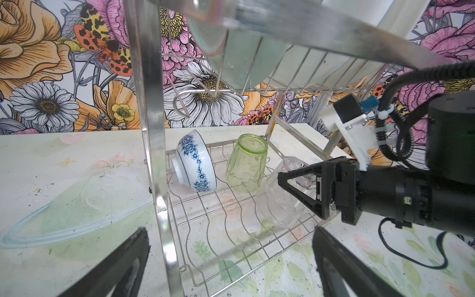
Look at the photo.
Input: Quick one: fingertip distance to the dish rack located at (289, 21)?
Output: 4 inches
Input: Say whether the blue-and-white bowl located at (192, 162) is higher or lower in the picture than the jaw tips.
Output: higher
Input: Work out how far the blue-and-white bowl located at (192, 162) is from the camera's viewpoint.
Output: 11 inches
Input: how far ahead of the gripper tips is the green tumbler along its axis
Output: 8 inches
